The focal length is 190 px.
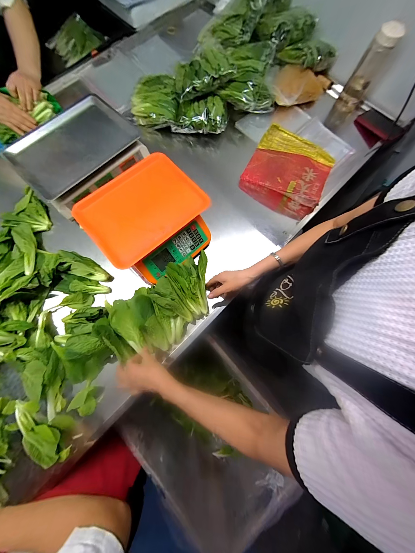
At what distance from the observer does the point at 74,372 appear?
0.488 meters

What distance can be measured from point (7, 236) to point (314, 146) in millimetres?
1039

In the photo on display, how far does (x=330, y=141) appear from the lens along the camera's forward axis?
0.713 metres

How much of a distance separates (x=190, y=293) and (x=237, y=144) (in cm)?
68.4

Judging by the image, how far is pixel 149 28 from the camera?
87.0cm

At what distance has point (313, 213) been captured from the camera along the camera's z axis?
614mm

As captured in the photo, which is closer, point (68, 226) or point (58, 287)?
point (58, 287)

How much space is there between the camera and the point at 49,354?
1.611 feet

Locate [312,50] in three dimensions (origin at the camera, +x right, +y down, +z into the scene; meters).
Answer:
(0.374, -0.806, 0.668)

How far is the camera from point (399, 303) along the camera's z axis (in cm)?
17.1

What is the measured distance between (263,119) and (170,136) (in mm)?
381

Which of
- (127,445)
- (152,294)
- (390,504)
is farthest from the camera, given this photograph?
(127,445)

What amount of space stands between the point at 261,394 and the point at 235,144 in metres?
0.974

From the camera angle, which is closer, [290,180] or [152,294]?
[152,294]

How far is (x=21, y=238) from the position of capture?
554 mm

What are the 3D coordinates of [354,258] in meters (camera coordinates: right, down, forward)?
(0.163, -0.020, 0.208)

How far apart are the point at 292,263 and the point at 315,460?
346 mm

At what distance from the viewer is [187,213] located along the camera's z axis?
19.98 inches

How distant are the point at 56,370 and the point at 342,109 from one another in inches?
53.33

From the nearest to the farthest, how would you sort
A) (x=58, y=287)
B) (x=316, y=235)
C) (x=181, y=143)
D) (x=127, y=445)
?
(x=316, y=235)
(x=58, y=287)
(x=127, y=445)
(x=181, y=143)

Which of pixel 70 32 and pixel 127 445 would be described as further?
pixel 70 32

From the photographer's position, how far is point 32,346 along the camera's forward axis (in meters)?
0.504

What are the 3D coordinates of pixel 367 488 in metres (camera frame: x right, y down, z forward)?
(0.125, 0.165, 0.146)
